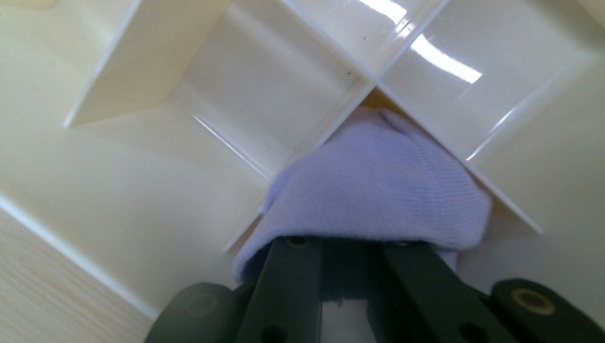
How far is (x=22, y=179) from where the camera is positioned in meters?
0.067

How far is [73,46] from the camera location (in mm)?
118

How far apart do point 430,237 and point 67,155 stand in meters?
0.093

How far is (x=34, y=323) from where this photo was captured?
0.185 m

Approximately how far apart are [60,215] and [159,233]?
0.022 m

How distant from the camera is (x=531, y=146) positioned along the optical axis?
4.07 inches

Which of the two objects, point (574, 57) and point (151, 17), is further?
point (574, 57)

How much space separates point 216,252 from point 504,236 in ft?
0.251

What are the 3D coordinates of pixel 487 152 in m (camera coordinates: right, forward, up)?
(0.071, 0.118, 0.007)

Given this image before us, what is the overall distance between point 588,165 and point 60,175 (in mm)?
134

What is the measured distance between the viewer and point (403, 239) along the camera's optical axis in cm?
7.1

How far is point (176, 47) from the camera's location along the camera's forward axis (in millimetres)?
106

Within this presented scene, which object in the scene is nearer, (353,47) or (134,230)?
(134,230)

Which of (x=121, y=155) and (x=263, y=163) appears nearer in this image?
(x=121, y=155)

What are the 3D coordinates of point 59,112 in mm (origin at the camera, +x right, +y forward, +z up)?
(-70, 89, 17)

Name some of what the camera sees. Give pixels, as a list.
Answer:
- cream dividers (314, 135)
- pale lilac knitted sock (378, 186)

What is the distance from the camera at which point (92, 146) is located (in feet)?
0.288

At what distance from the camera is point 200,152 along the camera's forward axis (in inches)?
4.82
